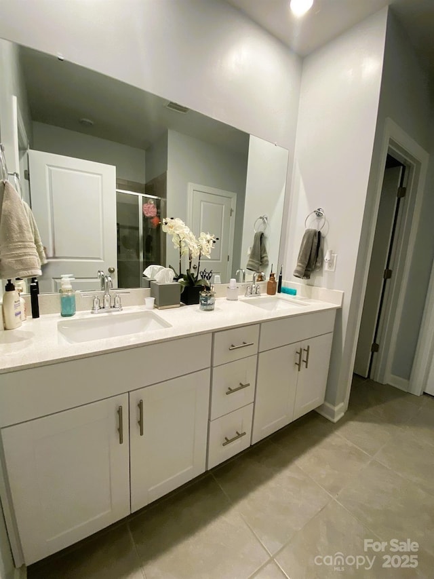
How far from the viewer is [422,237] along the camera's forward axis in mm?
2084

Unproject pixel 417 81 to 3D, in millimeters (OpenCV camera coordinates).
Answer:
(1457, -1514, 1765)

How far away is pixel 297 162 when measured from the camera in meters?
1.96

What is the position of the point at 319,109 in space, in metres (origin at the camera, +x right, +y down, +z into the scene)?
(0.75, -1.33, 1.79)

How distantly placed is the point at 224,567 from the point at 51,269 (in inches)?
59.0

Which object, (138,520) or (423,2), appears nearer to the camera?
(138,520)

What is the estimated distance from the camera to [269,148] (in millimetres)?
1861

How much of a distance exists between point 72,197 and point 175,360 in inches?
37.9

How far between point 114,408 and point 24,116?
1309 mm

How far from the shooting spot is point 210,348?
112 centimetres

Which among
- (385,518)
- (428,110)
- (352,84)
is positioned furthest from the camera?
(428,110)

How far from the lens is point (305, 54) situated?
183cm

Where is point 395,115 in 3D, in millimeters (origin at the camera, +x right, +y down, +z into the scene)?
(1203, -1169, 1634)

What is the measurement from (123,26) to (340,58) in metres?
1.40

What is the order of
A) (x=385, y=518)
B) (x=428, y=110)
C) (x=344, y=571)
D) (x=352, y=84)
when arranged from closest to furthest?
(x=344, y=571) → (x=385, y=518) → (x=352, y=84) → (x=428, y=110)

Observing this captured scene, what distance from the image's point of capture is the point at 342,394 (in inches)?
73.0

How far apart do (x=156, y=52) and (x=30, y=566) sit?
2400 mm

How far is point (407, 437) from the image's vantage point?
1.70 metres

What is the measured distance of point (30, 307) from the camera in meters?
1.15

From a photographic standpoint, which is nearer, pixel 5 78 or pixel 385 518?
pixel 5 78

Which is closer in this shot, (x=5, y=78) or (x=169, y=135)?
(x=5, y=78)

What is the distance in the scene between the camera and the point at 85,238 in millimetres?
1280

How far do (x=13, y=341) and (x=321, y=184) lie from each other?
6.61 feet
